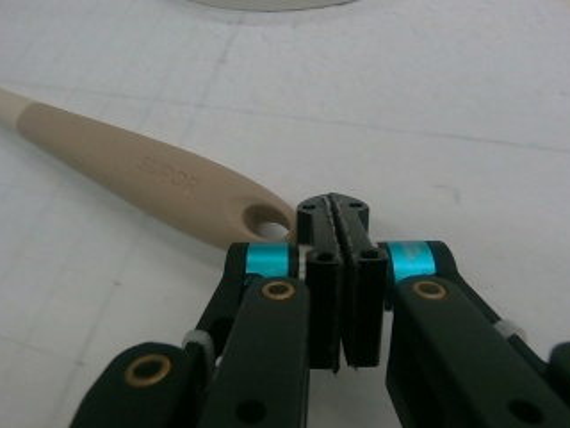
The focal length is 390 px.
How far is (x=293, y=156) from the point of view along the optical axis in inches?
5.15

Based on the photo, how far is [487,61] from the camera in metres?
0.14

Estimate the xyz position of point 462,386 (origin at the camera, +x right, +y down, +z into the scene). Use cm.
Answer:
(2.2, 2.1, 4.7)

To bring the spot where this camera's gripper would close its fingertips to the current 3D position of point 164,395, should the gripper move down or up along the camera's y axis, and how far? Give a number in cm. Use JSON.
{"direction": "down", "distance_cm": 1.6}

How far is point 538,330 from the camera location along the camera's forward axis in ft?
0.32

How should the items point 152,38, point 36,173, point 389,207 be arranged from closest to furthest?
1. point 389,207
2. point 36,173
3. point 152,38

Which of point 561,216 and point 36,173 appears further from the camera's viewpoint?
point 36,173

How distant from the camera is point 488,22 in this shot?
0.15 metres

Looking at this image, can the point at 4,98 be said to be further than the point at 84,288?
Yes

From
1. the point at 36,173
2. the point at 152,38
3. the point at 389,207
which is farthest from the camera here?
the point at 152,38

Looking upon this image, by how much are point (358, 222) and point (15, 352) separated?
106mm

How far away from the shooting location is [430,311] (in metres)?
0.06

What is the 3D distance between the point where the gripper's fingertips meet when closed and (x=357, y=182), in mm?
23

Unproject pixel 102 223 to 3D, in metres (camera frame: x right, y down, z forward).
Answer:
(-0.061, 0.003, 0.129)

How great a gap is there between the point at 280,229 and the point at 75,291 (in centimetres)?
6.8

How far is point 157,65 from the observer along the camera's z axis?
6.33 inches

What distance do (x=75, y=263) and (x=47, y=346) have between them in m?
0.03

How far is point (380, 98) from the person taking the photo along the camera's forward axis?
13.7 cm

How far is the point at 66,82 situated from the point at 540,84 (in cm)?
18.3

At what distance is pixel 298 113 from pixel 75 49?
11.2 centimetres

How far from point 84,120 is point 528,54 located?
161mm

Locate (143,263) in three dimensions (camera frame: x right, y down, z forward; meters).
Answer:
(-0.044, 0.015, 0.120)

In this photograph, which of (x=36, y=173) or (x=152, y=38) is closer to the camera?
(x=36, y=173)

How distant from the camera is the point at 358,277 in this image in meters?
0.07

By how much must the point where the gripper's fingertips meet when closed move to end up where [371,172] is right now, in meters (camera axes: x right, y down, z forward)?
(0.018, -0.020, 0.011)

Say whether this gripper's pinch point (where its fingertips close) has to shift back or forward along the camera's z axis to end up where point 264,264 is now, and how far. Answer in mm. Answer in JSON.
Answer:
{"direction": "back", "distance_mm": 33}

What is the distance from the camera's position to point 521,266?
0.341ft
